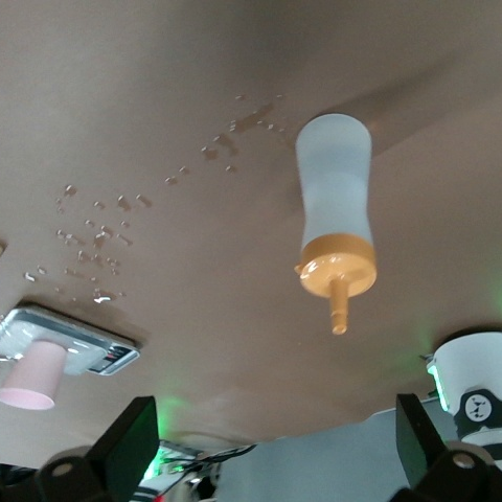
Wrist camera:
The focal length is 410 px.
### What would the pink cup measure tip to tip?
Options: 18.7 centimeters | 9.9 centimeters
9.9 centimeters

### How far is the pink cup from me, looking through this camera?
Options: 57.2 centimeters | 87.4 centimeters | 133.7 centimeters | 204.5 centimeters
57.2 centimeters

